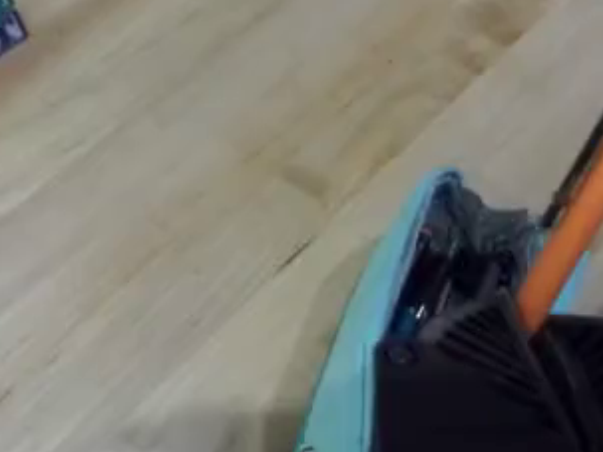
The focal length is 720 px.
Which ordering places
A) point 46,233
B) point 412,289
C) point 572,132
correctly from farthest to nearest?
point 572,132, point 46,233, point 412,289

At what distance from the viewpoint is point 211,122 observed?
18.51 inches

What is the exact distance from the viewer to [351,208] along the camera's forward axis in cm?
45.2

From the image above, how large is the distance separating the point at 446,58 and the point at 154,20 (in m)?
0.20

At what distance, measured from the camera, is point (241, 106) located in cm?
47.6

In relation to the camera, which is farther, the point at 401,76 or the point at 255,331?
the point at 401,76

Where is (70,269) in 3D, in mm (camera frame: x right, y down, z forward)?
(-132, 26, 429)

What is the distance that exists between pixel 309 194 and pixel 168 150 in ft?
0.30

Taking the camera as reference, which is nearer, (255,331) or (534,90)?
(255,331)

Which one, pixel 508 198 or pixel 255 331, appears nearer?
pixel 255 331

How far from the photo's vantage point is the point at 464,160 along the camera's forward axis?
46.9 cm

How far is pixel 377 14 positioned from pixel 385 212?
15.0 cm

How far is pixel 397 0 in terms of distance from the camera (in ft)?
1.69

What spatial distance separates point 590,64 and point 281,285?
273 mm

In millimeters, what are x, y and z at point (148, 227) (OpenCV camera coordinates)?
(-90, 1, 441)

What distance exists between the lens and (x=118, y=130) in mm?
465

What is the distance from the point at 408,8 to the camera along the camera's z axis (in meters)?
0.51

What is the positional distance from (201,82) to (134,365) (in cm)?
18.7

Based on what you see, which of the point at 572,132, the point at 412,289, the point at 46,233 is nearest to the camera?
the point at 412,289

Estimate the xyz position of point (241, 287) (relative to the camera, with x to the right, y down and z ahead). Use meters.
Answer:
(-0.035, 0.036, 0.429)

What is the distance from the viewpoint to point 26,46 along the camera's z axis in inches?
19.09

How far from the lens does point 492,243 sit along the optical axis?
40.9 centimetres

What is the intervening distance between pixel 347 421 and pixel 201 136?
218 mm
